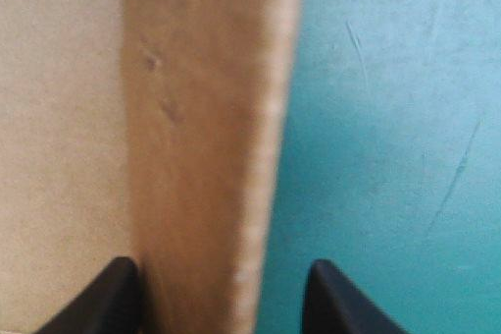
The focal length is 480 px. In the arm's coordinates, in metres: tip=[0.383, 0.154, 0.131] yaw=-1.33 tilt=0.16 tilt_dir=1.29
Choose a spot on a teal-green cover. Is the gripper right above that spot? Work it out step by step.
Teal-green cover: pixel (404, 188)
Spot straight below the gripper: (237, 224)
Offset right in the image ≈ 0.053 m
Offset up in the image ≈ 0.015 m
Image right, in the arm's axes = (cos(yaw), sin(yaw)) = (cos(-1.33), sin(-1.33)) = (0.238, -0.971)
Image up, in the arm's axes = (-sin(yaw), cos(yaw)) = (0.971, 0.238)
Move = offset right · image right + offset up · image up = 0.053 · (0.238, -0.971) + 0.015 · (0.971, 0.238) = (0.027, -0.048) m
Target = tip + move = (0.383, 0.154) + (0.027, -0.048) = (0.410, 0.106) m
Length of the move = √(0.027² + (-0.048)²) = 0.055 m
Lined up (within 0.02 m)? 0.055 ≥ 0.02, so no
